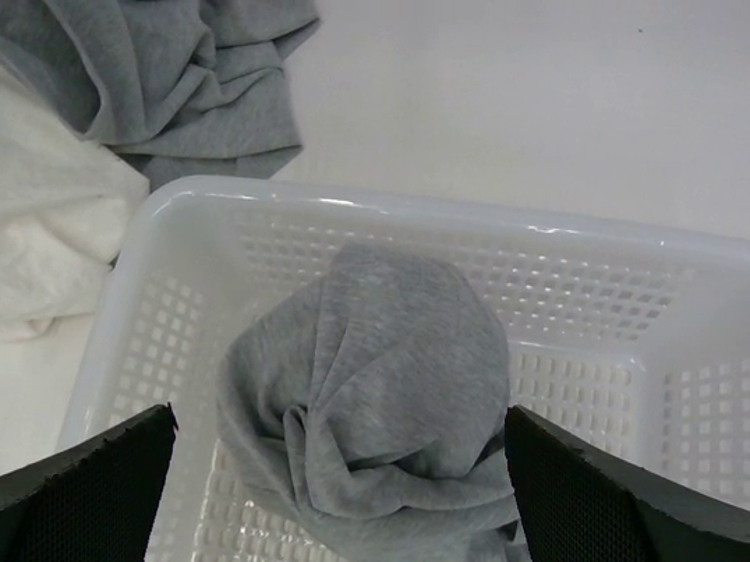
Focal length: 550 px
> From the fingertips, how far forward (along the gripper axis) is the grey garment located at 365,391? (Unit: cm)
approx. 5.4cm
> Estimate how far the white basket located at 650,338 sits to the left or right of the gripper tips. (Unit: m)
right by 0.188m
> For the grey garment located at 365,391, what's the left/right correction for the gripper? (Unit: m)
right by 0.011m
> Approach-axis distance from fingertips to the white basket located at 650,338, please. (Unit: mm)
approx. 132mm
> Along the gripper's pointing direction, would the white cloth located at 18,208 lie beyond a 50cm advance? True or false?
false
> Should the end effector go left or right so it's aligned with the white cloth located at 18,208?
left
